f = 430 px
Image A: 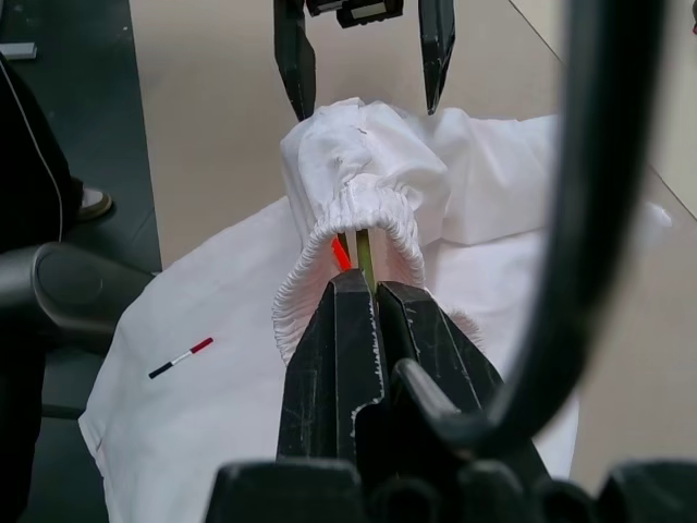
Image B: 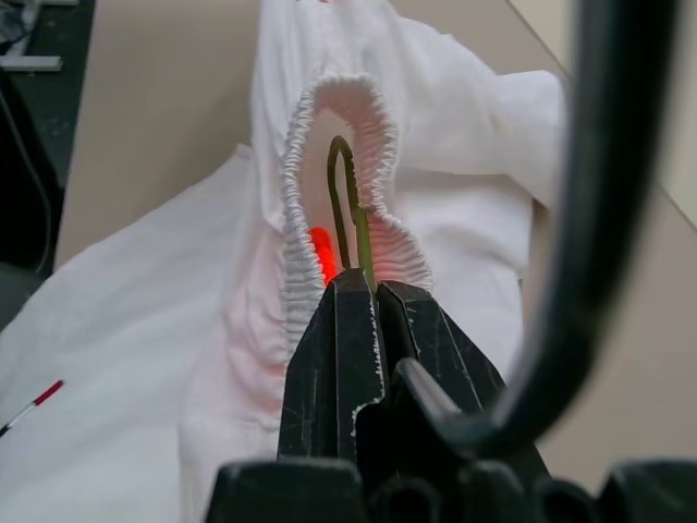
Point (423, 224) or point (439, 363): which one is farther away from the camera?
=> Point (423, 224)
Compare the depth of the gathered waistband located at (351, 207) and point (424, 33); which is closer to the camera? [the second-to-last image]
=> The gathered waistband located at (351, 207)
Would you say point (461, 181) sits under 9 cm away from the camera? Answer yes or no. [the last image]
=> No
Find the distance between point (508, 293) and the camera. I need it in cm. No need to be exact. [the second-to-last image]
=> 24 cm
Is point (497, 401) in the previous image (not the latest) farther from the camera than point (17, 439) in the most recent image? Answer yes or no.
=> No
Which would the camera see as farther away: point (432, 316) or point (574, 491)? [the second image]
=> Point (432, 316)
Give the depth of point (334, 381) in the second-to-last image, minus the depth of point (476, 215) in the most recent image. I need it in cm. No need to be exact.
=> -18 cm
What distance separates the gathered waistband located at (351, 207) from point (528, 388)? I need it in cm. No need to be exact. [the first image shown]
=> 6 cm
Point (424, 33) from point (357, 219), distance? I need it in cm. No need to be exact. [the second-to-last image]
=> 14 cm
